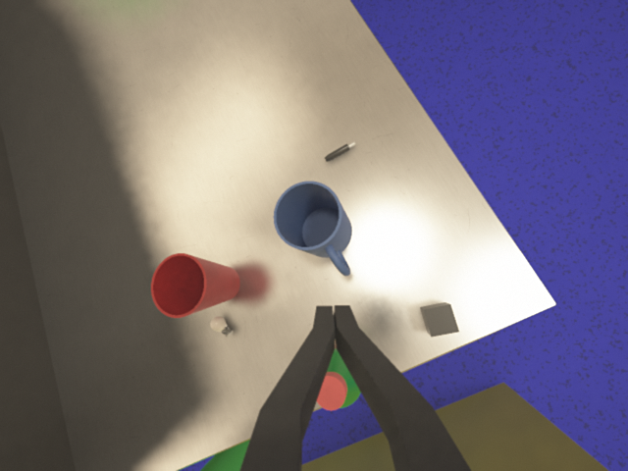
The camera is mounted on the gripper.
Between the bottle at (338, 386) and the bulb at (221, 326), how far is it in millimetres? No need to be exact. Write numbers in words.
two hundred sixteen millimetres
How far away from the viewer does the bottle at (338, 386) sit in millimetres? No need to be exact. Write numbers in words.
two hundred sixty-four millimetres
Is the separation between the cup at (187, 285) and the camera under 220 millimetres? (Y/N)
N
Work out how far the surface at (351, 449) is from the camera's viewpoint. [millimetres] No need to be exact. Write numbers in words.
nine hundred one millimetres
Can you tell how far the cube at (440, 319) is from the camera in millimetres? No need to be exact. Write numbers in words.
three hundred thirty-five millimetres
which of the mug at (314, 222) and the surface at (532, 461) does the camera see from farther away
the surface at (532, 461)
Camera-to-plug at (339, 152) range in millimetres? No need to be exact. Write numbers in words.
four hundred eighteen millimetres
